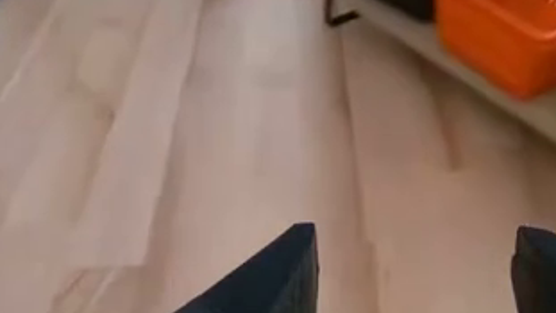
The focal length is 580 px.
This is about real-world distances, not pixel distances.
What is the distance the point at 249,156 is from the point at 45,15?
27.9cm

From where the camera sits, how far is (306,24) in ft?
1.875

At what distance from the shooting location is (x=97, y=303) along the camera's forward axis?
35.3 centimetres

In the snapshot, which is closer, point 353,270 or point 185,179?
point 353,270

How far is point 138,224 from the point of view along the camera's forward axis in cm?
39.4

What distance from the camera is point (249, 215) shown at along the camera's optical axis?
0.397 metres

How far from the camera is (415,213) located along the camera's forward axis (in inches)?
15.49

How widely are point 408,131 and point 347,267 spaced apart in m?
0.141

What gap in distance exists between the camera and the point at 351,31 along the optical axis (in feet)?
1.848

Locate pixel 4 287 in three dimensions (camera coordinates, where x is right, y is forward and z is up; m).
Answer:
(-0.155, 0.363, -0.075)

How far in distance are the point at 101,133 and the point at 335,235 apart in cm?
19.8

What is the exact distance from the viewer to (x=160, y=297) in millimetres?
354

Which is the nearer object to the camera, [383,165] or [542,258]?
[542,258]

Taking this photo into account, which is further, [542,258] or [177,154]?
[177,154]

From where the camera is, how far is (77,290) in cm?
35.9

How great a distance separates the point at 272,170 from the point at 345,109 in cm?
9.2

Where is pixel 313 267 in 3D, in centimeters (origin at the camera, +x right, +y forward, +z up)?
(0.6, 9.4, -1.8)

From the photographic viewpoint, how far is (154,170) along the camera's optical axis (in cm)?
42.9

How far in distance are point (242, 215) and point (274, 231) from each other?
2.6cm

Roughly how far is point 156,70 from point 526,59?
12.05 inches

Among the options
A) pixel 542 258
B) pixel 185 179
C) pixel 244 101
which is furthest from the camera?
pixel 244 101

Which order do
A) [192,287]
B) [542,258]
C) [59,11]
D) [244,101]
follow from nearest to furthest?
[542,258] → [192,287] → [244,101] → [59,11]

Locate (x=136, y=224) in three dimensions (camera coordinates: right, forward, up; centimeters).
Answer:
(-8.9, 39.4, -4.4)
